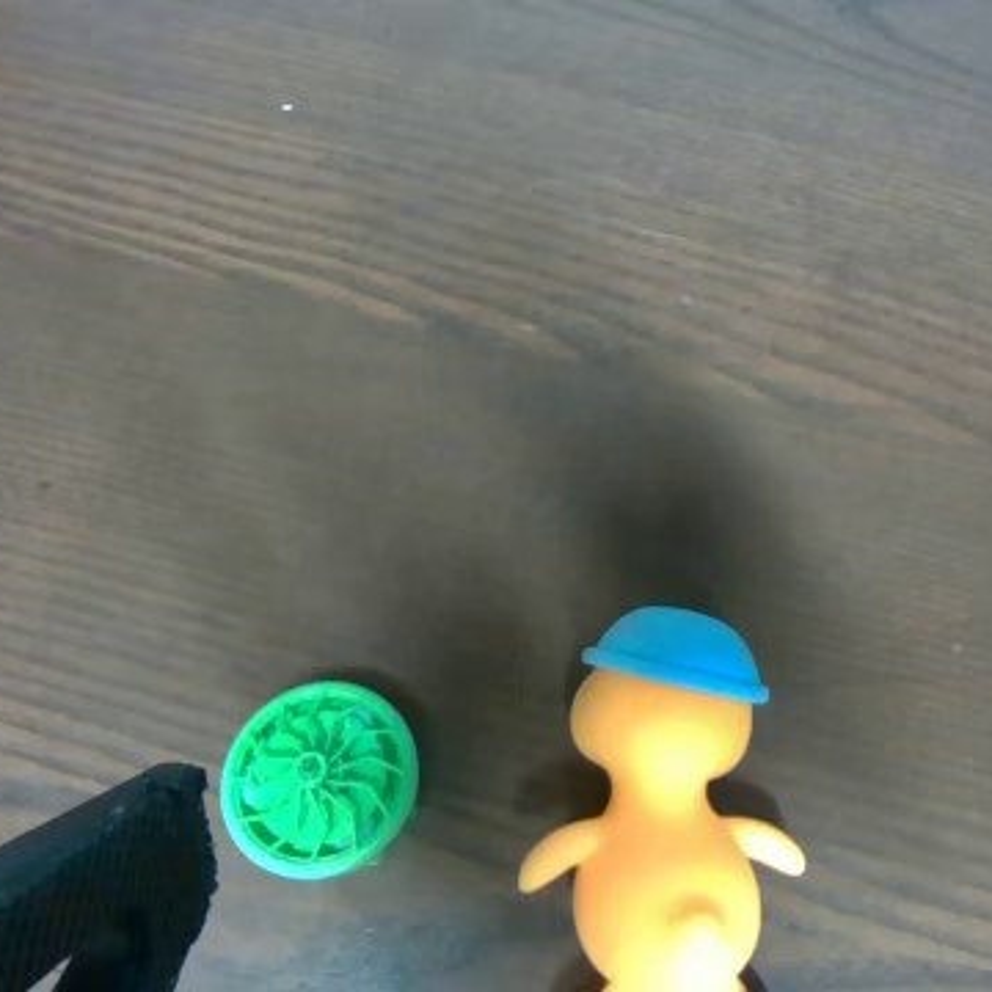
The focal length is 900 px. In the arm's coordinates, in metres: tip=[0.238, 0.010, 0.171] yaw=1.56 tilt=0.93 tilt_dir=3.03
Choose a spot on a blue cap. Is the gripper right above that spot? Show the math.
Blue cap: pixel (670, 646)
Going straight down, the gripper lands at: (540, 893)
Error right in the picture: about 0.032 m
Error up in the picture: about 0.062 m
Picture right, in the arm's axes = (cos(yaw), sin(yaw)) = (cos(1.56), sin(1.56)) = (0.011, 1.000)
Picture up, in the arm's axes = (-sin(yaw), cos(yaw)) = (-1.000, 0.011)
Move = error right * picture right + error up * picture up = 0.032 * (0.011, 1.000) + 0.062 * (-1.000, 0.011) = (-0.062, 0.033) m
Target = tip + move = (0.238, 0.010) + (-0.062, 0.033) = (0.176, 0.043) m
Distance to move = sqrt((-0.062)^2 + 0.033^2) = 0.070 m
Lined up (within 0.02 m)? 0.070 >= 0.02, so no
